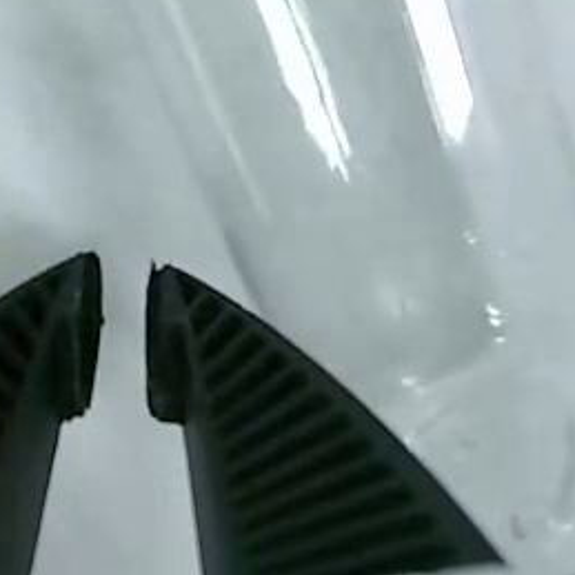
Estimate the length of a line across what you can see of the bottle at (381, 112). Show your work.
True span ~ 5.4 cm
Edges: (191, 159), (543, 73)
Span in the image = sqrt((543 - 191)**2 + (159 - 73)**2) = 362 px
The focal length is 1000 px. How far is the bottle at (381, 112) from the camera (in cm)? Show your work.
Depth = focal length * true span / span in the image = 1000 * 5.4 / 362 = 14.9 cm
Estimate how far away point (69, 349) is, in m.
0.125
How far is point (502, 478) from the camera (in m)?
0.170
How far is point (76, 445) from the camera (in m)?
0.153
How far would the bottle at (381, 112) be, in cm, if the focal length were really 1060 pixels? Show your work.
Depth = focal length * true span / span in the image = 1060 * 5.4 / 362 = 15.8 cm
